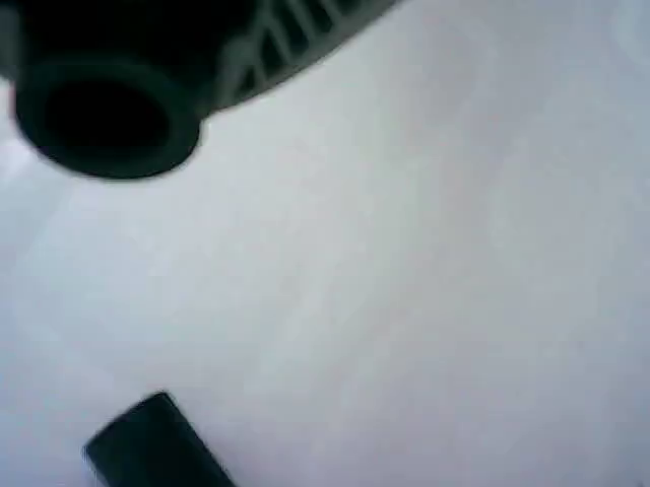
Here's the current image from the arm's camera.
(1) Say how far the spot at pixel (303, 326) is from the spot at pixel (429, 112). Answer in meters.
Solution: 0.12
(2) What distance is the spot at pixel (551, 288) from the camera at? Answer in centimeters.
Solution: 24
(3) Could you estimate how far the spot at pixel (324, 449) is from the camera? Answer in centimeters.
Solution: 27
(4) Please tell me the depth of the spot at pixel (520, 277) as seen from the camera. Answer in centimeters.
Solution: 24
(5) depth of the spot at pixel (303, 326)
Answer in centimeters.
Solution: 24
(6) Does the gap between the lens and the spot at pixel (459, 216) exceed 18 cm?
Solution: Yes.
